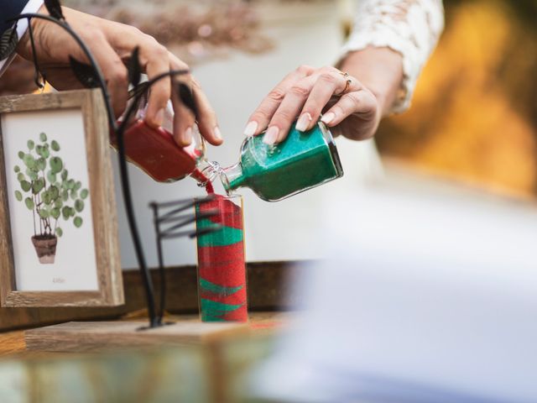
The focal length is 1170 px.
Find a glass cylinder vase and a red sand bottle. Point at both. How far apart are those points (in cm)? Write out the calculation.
Glass cylinder vase: pixel (221, 260), depth ≈ 88.0 cm
Red sand bottle: pixel (161, 149), depth ≈ 83.3 cm
Gap across the image ≈ 9.1 cm
Depth gap = 88.0 - 83.3 = 4.7 cm
Total distance = √(gap across the image² + depth gap²) = √(9.1² + 4.7²) = 10.2 cm
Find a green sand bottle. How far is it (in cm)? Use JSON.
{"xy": [285, 164], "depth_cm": 85.1}
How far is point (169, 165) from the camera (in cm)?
84.5
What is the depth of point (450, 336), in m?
0.788
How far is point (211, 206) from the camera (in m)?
0.884
